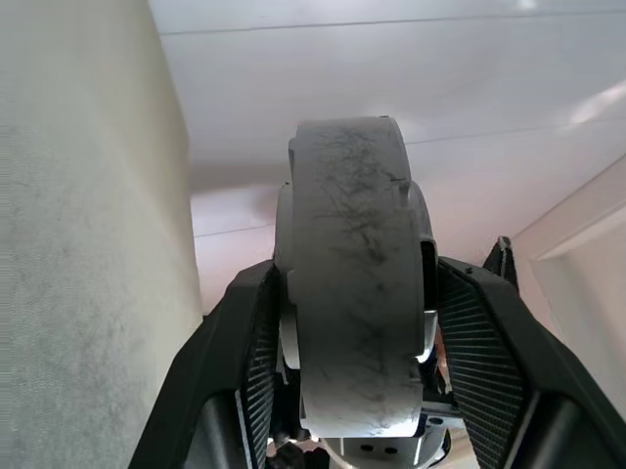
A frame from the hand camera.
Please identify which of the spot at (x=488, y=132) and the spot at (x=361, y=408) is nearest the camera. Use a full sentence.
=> Of the spot at (x=488, y=132) and the spot at (x=361, y=408), the camera is closer to the spot at (x=361, y=408).
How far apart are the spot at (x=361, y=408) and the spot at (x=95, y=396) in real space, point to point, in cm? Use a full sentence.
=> The distance separating the spot at (x=361, y=408) and the spot at (x=95, y=396) is roughly 18.7 cm.
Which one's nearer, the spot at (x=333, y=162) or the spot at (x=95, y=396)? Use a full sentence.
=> Looking at the spot at (x=333, y=162) and the spot at (x=95, y=396), the camera sits closer to the spot at (x=333, y=162).
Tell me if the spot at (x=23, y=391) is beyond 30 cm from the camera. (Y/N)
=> N.
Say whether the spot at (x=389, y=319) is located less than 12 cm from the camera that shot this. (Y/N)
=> Y.
